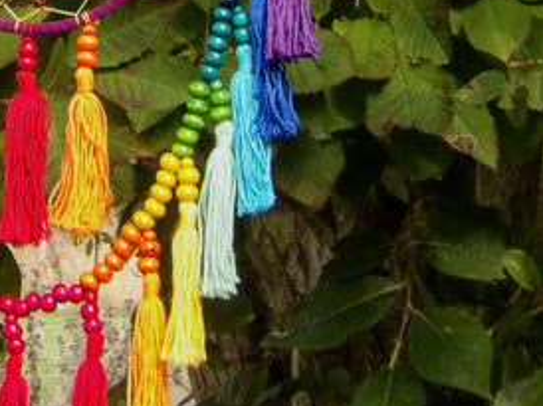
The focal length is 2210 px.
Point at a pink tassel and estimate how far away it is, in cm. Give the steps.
Position in the image: (24, 157)
Opposite edges: (20, 244), (30, 38)
Size in pixels = sqrt((30 - 20)**2 + (244 - 38)**2) = 206 px
True size ~ 11.3 cm
Depth = focal length * true size / size in pixels = 2210 * 11.3 / 206 = 121.2 cm
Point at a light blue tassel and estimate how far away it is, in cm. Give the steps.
Position in the image: (218, 220)
Opposite edges: (217, 298), (220, 123)
Size in pixels = sqrt((220 - 217)**2 + (298 - 123)**2) = 175 px
True size ~ 9.6 cm
Depth = focal length * true size / size in pixels = 2210 * 9.6 / 175 = 121.2 cm
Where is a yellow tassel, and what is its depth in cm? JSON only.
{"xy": [149, 373], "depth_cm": 122.1}
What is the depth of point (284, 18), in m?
1.187
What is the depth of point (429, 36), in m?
1.294
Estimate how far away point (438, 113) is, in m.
1.265
